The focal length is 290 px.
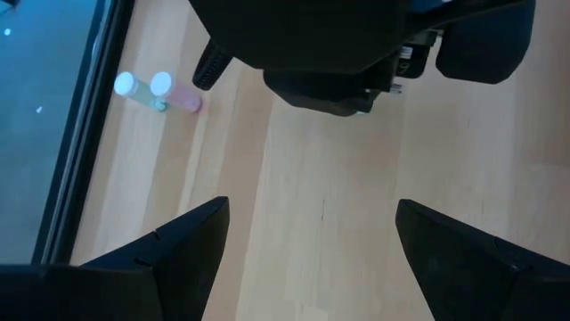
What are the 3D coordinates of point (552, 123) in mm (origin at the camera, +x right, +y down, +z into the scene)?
(233, -34, 250)

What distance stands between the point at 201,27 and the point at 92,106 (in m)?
0.183

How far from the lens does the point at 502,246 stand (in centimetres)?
6.9

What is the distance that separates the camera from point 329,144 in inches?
11.94

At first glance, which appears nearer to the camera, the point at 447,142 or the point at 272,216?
the point at 447,142

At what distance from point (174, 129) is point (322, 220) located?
21.6 centimetres

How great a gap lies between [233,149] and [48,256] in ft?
0.903

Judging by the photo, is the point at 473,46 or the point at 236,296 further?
the point at 236,296

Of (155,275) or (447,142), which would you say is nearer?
(155,275)

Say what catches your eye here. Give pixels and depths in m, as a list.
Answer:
- pink bottle [160, 94]: 0.298 m

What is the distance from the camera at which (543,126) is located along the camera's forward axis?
0.252 meters

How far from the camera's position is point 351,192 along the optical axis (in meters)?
0.289

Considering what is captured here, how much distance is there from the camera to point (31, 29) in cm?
171.0

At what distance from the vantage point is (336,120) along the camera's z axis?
306mm

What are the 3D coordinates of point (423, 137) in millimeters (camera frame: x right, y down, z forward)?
(132, -25, 279)

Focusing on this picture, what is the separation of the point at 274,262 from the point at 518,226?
22.3 centimetres

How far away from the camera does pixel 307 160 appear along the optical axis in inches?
12.09

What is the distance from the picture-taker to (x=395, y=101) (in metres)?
0.292
